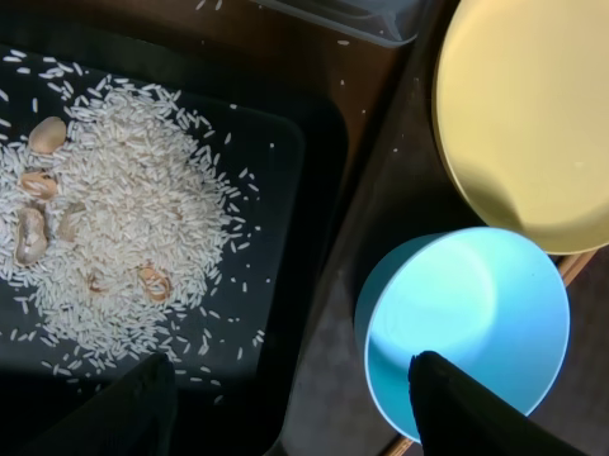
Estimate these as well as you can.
the point at <146, 265> distance to camera - 0.209 metres
shallower of the point at <291, 126> and the point at <557, 123> - the point at <291, 126>
the point at <579, 162> observed depth - 0.271 metres
the point at <250, 65> vs the point at <353, 375> closest - the point at <250, 65>
